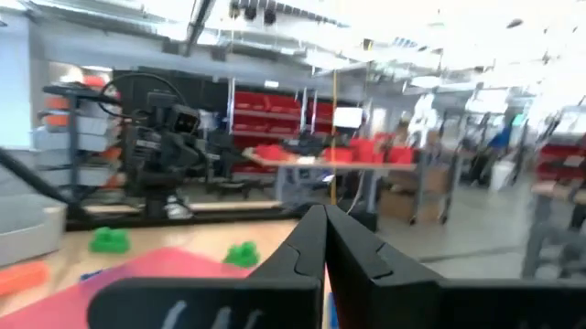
Prompt: Give me the range from the camera to point x=369, y=239.
[a] 8 cm
[b] 33 cm
[c] 16 cm
Response: [a] 8 cm

Prompt: Is it more than 200 cm from the camera to point x=13, y=87?
[a] No
[b] Yes
Response: [b] Yes

Prompt: Tell me how much more distant point x=295, y=73 is than point x=80, y=133.
[a] 270 cm
[b] 412 cm
Response: [a] 270 cm

Prompt: So how far away from us is point x=59, y=111 in this picture?
[a] 233 cm
[b] 501 cm
[c] 109 cm
[d] 1076 cm
Response: [a] 233 cm

Prompt: Could you estimate how far point x=256, y=19 is from the camera?
[a] 697 cm
[b] 441 cm
Response: [b] 441 cm

Prompt: Let me know the depth of point x=298, y=143.
[a] 108 cm
[b] 65 cm
[c] 296 cm
[d] 179 cm
Response: [c] 296 cm

